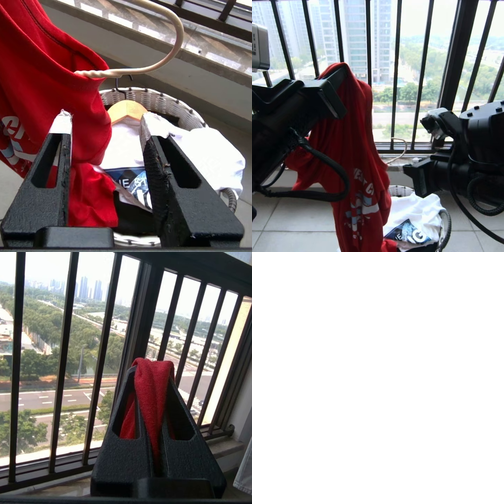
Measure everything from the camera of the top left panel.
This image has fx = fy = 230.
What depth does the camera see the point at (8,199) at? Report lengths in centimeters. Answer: 80.2 cm from the camera.
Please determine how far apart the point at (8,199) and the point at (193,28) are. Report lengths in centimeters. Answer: approx 89.2 cm
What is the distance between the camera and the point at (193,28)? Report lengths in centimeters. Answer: The depth is 76.0 cm.
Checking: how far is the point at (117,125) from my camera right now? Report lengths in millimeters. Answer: Roughly 575 mm.
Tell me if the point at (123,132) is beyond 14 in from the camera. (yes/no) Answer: yes
